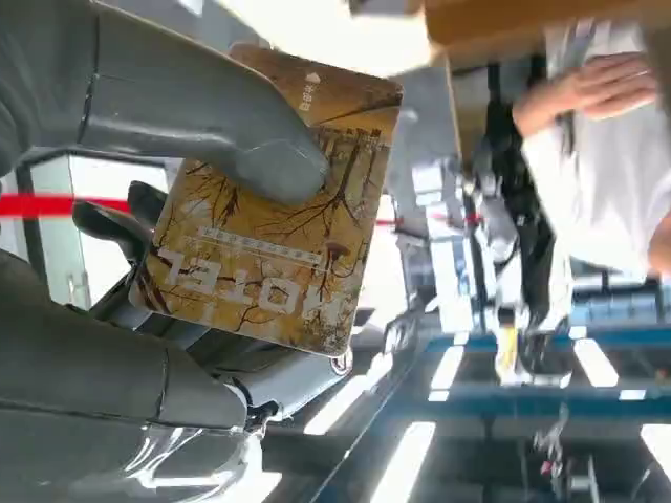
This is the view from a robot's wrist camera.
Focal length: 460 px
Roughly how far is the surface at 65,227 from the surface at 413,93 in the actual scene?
roughly 8.9 ft
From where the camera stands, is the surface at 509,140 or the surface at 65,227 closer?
the surface at 509,140
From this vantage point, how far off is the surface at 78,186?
roughly 10.2 ft
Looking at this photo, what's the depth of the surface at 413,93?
roughly 10.6 ft
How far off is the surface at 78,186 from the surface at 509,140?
roughly 9.2 ft
